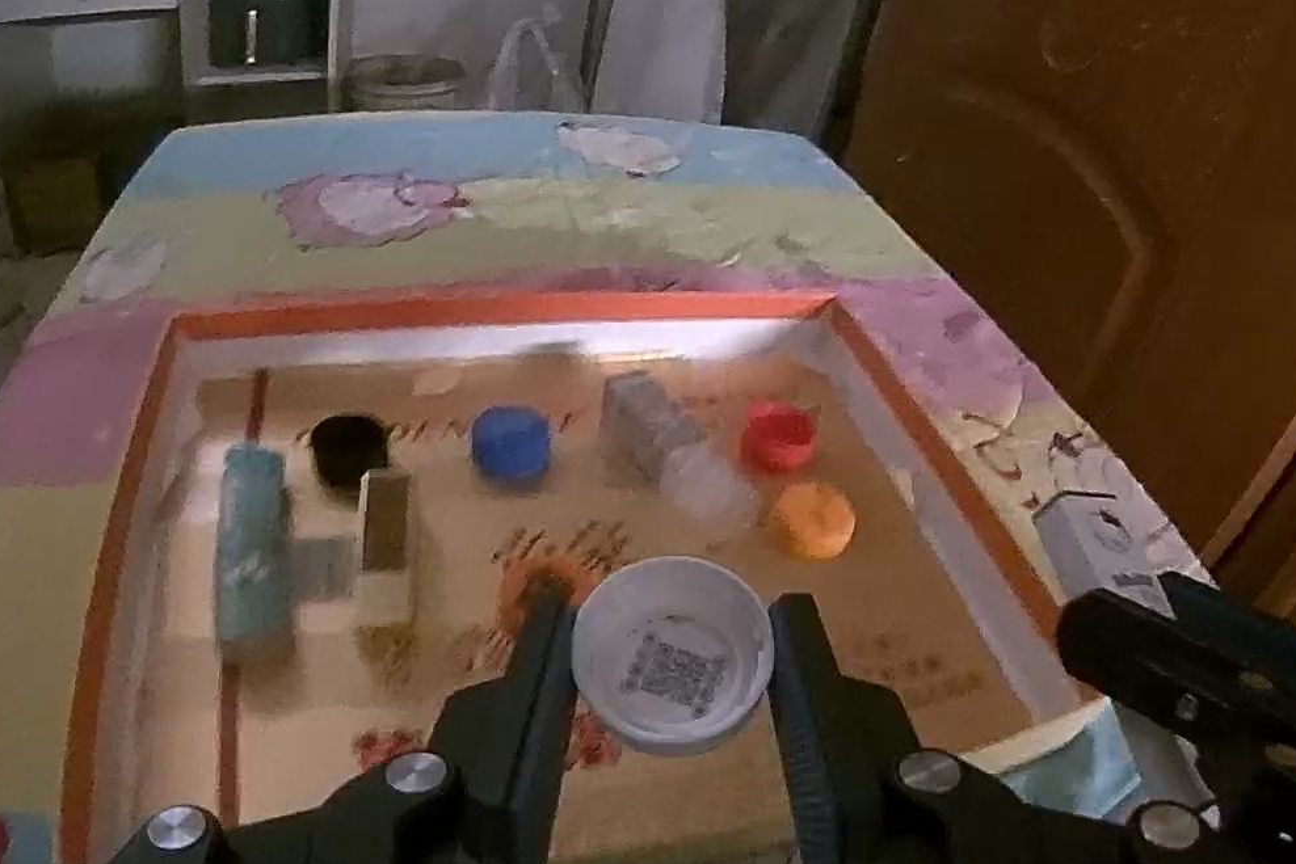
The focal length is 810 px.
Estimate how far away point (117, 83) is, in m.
1.46
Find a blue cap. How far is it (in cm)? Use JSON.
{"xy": [512, 439], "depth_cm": 28.8}
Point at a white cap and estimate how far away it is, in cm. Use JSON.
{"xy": [673, 656], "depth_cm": 11.6}
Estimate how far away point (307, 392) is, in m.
0.31
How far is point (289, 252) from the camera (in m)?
0.39
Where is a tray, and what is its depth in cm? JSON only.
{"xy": [125, 492], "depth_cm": 21.8}
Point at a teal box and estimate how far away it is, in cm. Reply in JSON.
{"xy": [253, 551], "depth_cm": 22.6}
